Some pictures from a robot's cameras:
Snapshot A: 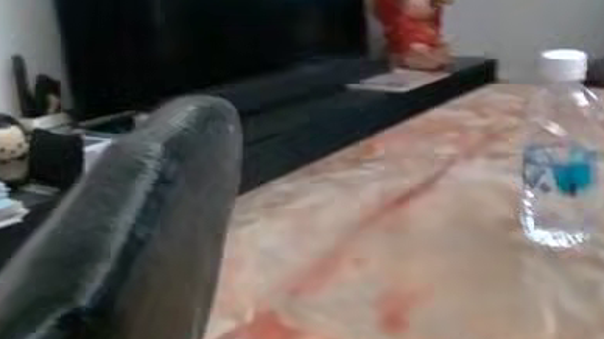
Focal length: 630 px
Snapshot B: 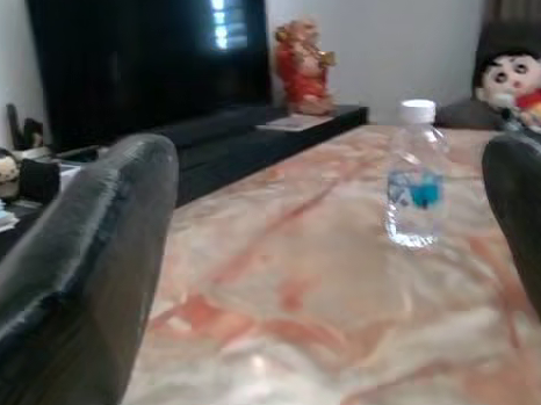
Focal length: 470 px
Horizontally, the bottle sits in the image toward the right.
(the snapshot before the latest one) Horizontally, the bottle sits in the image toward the right.
